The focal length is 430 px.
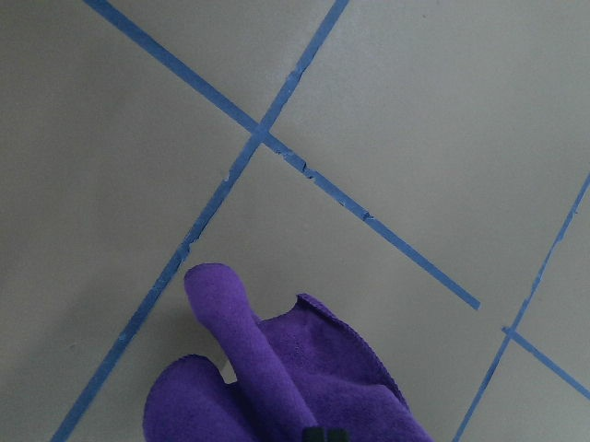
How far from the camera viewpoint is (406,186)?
416 mm

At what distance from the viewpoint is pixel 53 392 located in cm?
29.9

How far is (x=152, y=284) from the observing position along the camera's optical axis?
32.0cm

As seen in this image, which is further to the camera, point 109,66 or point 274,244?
point 274,244

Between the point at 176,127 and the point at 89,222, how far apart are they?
90 mm

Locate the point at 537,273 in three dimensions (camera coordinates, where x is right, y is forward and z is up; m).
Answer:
(0.298, 0.527, -0.062)

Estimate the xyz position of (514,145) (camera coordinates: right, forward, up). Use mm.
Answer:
(244, 477, 87)

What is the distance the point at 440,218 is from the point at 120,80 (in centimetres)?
32.1

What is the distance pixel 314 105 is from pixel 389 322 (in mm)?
224

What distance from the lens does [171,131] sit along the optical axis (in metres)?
0.311

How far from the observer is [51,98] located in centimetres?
27.5

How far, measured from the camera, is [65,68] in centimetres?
27.7

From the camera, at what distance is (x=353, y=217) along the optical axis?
393mm

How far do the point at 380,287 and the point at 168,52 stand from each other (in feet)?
0.909

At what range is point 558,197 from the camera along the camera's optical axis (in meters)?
0.525

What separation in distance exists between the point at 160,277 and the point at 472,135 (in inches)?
13.31

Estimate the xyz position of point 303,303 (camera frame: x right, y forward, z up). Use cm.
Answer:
(0.5, 26.8, -5.0)

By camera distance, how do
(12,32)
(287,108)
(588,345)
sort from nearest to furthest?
1. (12,32)
2. (287,108)
3. (588,345)

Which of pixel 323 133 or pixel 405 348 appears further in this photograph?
pixel 405 348

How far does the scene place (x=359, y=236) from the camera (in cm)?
39.9

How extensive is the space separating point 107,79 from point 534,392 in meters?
0.603

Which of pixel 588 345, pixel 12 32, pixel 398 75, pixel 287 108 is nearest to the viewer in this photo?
pixel 12 32

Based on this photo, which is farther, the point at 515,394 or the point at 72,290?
the point at 515,394
